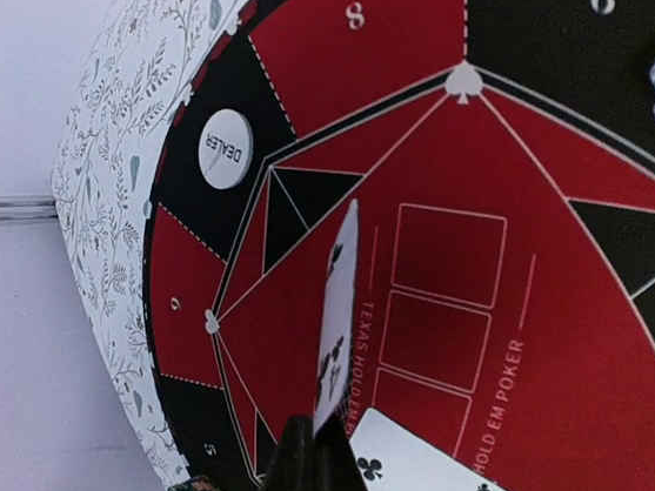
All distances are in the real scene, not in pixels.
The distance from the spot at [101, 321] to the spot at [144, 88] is 9.8 inches.
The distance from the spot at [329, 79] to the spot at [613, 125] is 4.9 inches.
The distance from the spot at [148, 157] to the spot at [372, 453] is 10.2 inches.
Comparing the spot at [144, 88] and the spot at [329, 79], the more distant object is the spot at [144, 88].
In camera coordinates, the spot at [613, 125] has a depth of 4.3 inches.
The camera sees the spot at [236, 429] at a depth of 9.7 inches.
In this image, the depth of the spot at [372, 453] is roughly 7.1 inches.
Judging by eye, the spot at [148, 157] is 11.3 inches from the camera.
